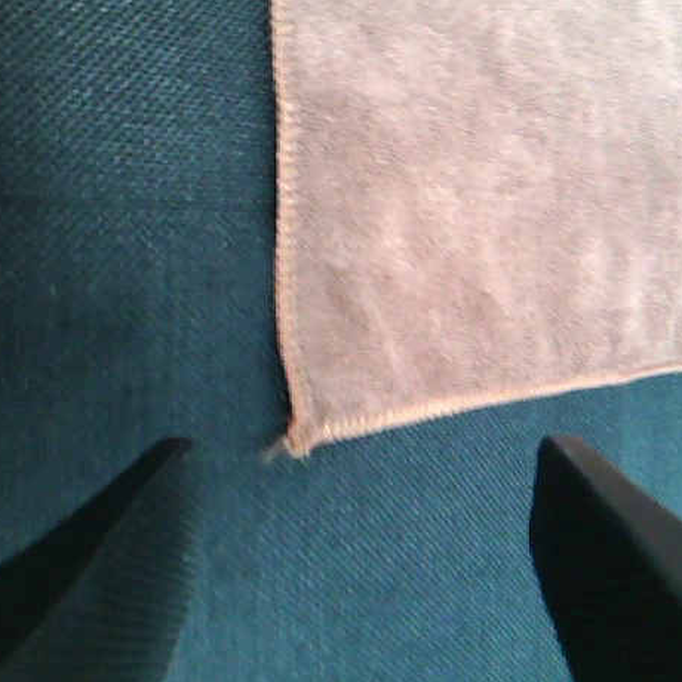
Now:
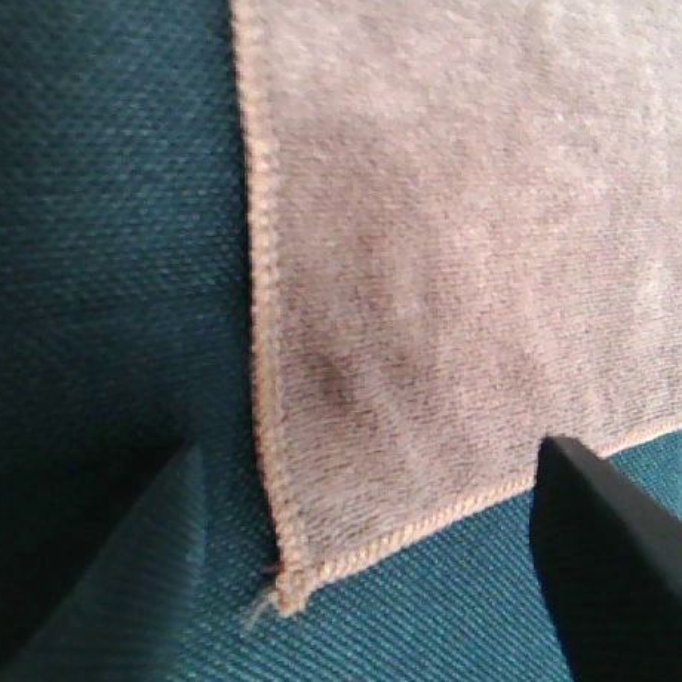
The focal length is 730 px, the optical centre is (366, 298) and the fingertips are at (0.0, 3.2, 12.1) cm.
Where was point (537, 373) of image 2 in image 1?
[496, 311]
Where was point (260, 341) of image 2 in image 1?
[282, 247]
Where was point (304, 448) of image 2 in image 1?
[312, 334]
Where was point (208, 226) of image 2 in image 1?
[248, 160]
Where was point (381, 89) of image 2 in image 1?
[374, 76]
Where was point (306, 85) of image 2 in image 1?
[320, 68]
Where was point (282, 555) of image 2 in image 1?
[293, 409]
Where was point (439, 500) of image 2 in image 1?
[415, 397]
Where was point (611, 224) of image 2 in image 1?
[557, 202]
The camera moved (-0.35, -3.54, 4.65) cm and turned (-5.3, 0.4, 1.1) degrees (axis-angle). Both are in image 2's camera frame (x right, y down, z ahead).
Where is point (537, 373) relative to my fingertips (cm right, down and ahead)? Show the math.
Match in image 1: (496, 311)
Lens distortion: small
Corrected for the turn = (496, 311) rotated by (5.3, -0.4, -1.1) degrees = (491, 241)
Parallax in y = 241 - 373 = -132 px
Pixels from centre = 241 - 298 = -57 px
Depth = (focal length × move down - pixels from centre × move ahead) / parallax = (730 × (-3.54) - (-57) × 4.65) / (-132) = (-2584.2 - (-265.05)) / (-132) = -2319.15 / (-132) = 17.6 cm
Right of the camera = (x - centre x) × depth / focal length = (537 - 366) × 17.6 / 730 = 4.1 cm
Down from the camera = (y - centre y) × depth / focal length = (373 - 298) × 17.6 / 730 = 1.8 cm
Offset = (right, down, depth) - fingertips = (4.1, 1.8, 17.6) - (0.0, 3.2, 12.1) = (4.1, -1.4, 5.5) cm
Between the fingers? no
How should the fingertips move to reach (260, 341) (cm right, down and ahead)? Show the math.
Match in image 1: (282, 247)
Lens distortion: small
Corrected for the turn = (282, 247) rotated by (5.3, -0.4, -1.1) degrees = (274, 180)
Parallax in y = 180 - 341 = -161 px
Pixels from centre = 180 - 298 = -118 px
Depth = (focal length × move down - pixels from centre × move ahead) / parallax = (730 × (-3.54) - (-118) × 4.65) / (-161) = (-2584.2 - (-548.7)) / (-161) = -2035.5 / (-161) = 12.6 cm
Right of the camera = (x - centre x) × depth / focal length = (260 - 366) × 12.6 / 730 = -1.8 cm
Down from the camera = (y - centre y) × depth / focal length = (341 - 298) × 12.6 / 730 = 0.7 cm
Offset = (right, down, depth) - fingertips = (-1.8, 0.7, 12.6) - (0.0, 3.2, 12.1) = (-1.8, -2.5, 0.5) cm
Between the fingers? no
